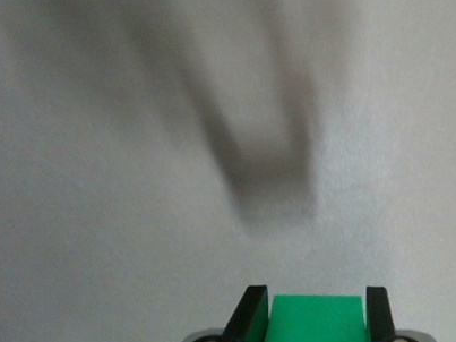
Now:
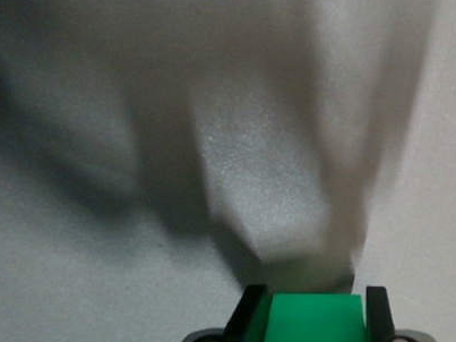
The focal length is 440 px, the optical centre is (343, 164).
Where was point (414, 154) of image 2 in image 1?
[358, 241]
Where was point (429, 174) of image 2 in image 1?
[373, 251]
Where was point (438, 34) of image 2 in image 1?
[346, 176]
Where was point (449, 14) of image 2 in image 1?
[348, 165]
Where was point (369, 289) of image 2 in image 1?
on the gripper
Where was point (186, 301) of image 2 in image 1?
out of view
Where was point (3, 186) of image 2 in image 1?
[138, 293]
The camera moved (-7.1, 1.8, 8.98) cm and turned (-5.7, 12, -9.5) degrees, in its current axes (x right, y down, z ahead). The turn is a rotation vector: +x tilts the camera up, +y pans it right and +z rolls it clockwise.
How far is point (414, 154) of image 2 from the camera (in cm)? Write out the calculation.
Same point in image 1: (358, 241)
Lens distortion: small
Without the rotation = (358, 241) rotated by (5.7, -12, 9.5) degrees = (256, 191)
Disparity in x = 256 - 414 = -158 px
Pixels from centre = 256 - 343 = -87 px
Depth = (focal length * move right - pixels from centre * move ahead) / disparity = (440 * (-7.1) - (-87) * 8.98) / (-158) = (-3124 - (-781.26)) / (-158) = -2342.74 / (-158) = 14.8 cm
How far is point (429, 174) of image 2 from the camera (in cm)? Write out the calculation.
Same point in image 1: (373, 251)
Lens distortion: small
Without the rotation = (373, 251) rotated by (5.7, -12, 9.5) degrees = (270, 203)
Disparity in x = 270 - 429 = -159 px
Pixels from centre = 270 - 343 = -73 px
Depth = (focal length * move right - pixels from centre * move ahead) / disparity = (440 * (-7.1) - (-73) * 8.98) / (-159) = (-3124 - (-655.54)) / (-159) = -2468.46 / (-159) = 15.5 cm
